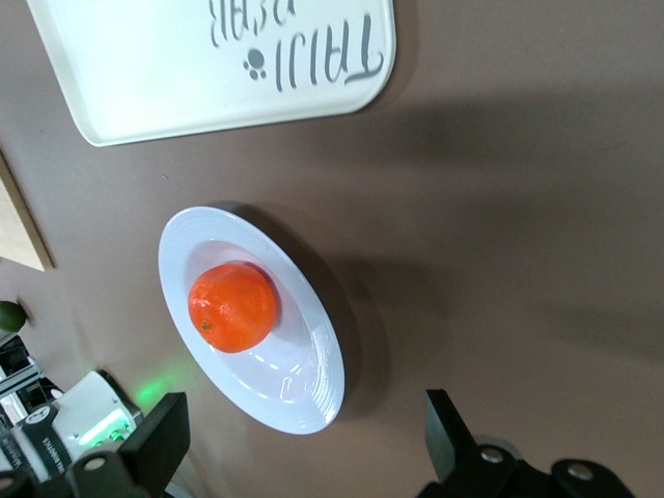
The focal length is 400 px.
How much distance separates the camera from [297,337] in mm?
337

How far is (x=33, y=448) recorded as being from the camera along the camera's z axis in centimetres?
67.0

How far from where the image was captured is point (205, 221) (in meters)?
0.32

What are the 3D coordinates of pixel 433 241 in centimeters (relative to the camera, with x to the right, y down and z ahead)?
(5.9, -0.6, 24.0)

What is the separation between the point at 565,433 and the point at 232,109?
305 millimetres

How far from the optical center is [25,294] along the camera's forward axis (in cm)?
94.3

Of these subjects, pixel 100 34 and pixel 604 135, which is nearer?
pixel 604 135

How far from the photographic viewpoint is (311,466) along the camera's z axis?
0.44 m

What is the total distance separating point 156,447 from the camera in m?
0.12

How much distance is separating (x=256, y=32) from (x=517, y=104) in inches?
6.55

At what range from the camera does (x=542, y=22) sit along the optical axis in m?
0.17

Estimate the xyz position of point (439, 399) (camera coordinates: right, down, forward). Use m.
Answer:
(0.036, 0.051, 0.138)

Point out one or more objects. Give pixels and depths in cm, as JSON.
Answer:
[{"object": "plate", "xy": [302, 384], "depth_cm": 34.7}, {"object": "orange", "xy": [233, 307], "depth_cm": 31.0}]

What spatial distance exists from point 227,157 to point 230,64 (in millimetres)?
70

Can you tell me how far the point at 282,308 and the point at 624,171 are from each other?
24.8cm

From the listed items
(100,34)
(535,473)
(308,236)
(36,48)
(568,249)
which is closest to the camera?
(535,473)

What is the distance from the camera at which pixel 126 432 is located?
763mm

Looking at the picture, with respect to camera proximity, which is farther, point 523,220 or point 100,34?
point 100,34
